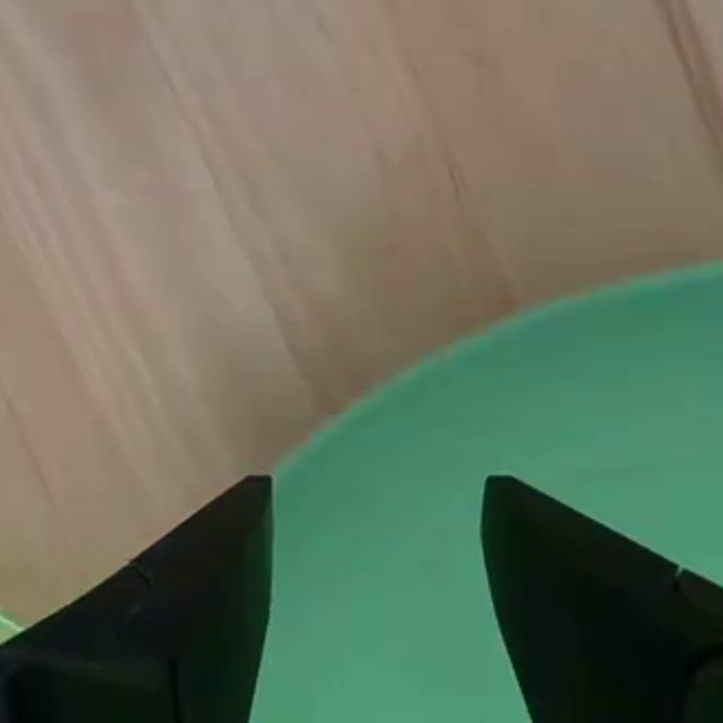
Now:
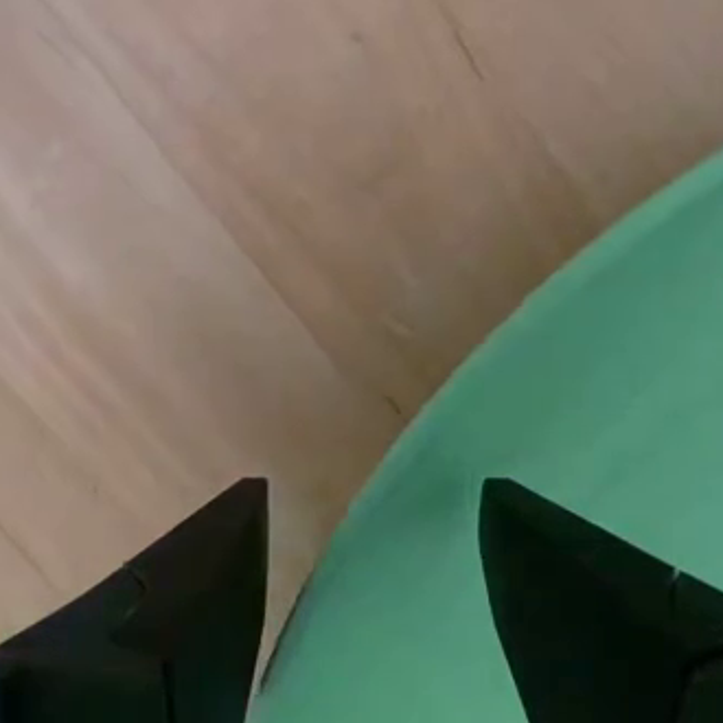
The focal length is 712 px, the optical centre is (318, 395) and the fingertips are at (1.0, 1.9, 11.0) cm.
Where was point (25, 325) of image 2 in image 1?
[90, 303]
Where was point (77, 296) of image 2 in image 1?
[134, 291]
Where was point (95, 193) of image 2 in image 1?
[167, 219]
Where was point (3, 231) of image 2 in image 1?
[95, 228]
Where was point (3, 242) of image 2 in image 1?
[92, 237]
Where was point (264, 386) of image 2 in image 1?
[253, 394]
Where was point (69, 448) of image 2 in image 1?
[90, 392]
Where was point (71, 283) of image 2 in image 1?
[132, 280]
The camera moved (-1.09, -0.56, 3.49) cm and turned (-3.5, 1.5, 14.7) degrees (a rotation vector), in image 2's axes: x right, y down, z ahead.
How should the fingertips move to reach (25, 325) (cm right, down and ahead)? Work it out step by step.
Same point in image 1: (90, 303)
Lens distortion: small, but the shift is too small to rely on once the turn is undone
Depth by eye ≈ 11.5 cm
Right of the camera = (x - centre x) × depth / focal length = (25 - 318) × 11.5 / 712 = -4.7 cm
Down from the camera = (y - centre y) × depth / focal length = (325 - 395) × 11.5 / 712 = -1.1 cm
Offset = (right, down, depth) - fingertips = (-4.7, -1.1, 11.5) - (1.0, 1.9, 11.0) = (-5.7, -3.0, 0.5) cm
Would the fingertips close on that exact spot? no
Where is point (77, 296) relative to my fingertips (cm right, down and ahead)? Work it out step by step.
Same point in image 1: (134, 291)
Lens distortion: small
Without the rotation = (134, 291) rotated by (3.5, -1.5, -14.7) degrees = (86, 299)
Shift in x = 86 - 77 = 9 px, too small to triangulate
Depth by eye ≈ 11.3 cm
Right of the camera = (x - centre x) × depth / focal length = (77 - 318) × 11.3 / 712 = -3.8 cm
Down from the camera = (y - centre y) × depth / focal length = (296 - 395) × 11.3 / 712 = -1.6 cm
Offset = (right, down, depth) - fingertips = (-3.8, -1.6, 11.3) - (1.0, 1.9, 11.0) = (-4.8, -3.5, 0.3) cm
Would the fingertips close on that exact spot? no
